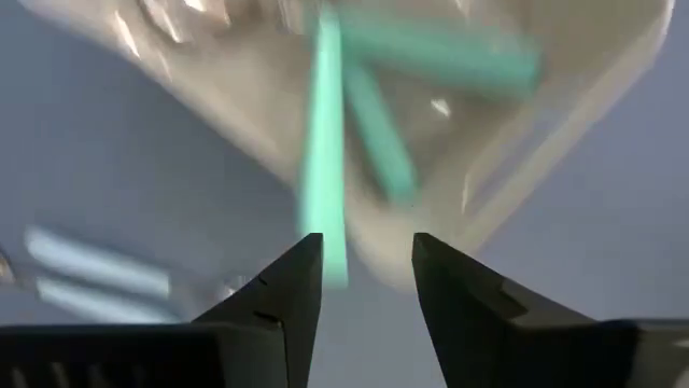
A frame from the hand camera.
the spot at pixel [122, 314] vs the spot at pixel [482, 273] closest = spot at pixel [482, 273]
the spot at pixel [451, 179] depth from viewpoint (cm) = 19.6
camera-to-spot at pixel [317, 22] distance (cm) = 18.2
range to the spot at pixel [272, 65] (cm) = 19.0
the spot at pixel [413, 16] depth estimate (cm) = 18.2
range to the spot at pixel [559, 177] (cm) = 20.2
